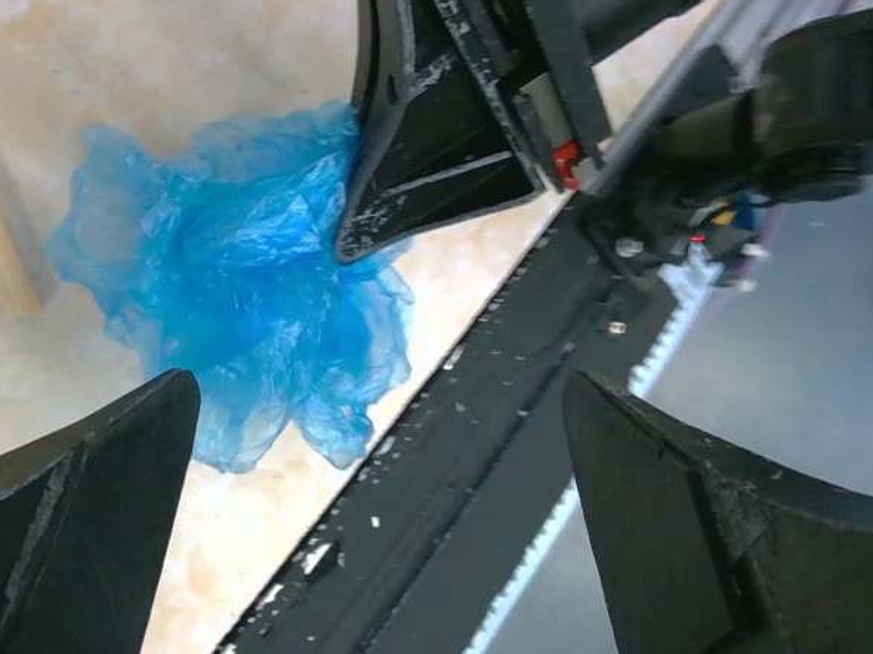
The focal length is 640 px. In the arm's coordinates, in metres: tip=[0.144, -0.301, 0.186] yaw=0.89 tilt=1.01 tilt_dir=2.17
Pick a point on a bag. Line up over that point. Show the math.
Bag: pixel (228, 283)
Going straight down, the gripper lands at: (296, 373)
Gap right in the image ≈ -0.023 m
Gap up in the image ≈ 0.028 m
Image right, in the arm's axes = (cos(yaw), sin(yaw)) = (cos(0.89), sin(0.89)) = (0.629, 0.777)
Image up, in the arm's axes = (-sin(yaw), cos(yaw)) = (-0.777, 0.629)
Move = gap right × image right + gap up × image up = -0.023 × (0.629, 0.777) + 0.028 × (-0.777, 0.629) = (-0.036, 0.000) m
New position = tip + move = (0.144, -0.301) + (-0.036, 0.000) = (0.108, -0.301) m
Length of the move = √((-0.036)² + 0.000²) = 0.036 m
Already lined up (within 0.02 m)? 0.036 ≥ 0.02, so no
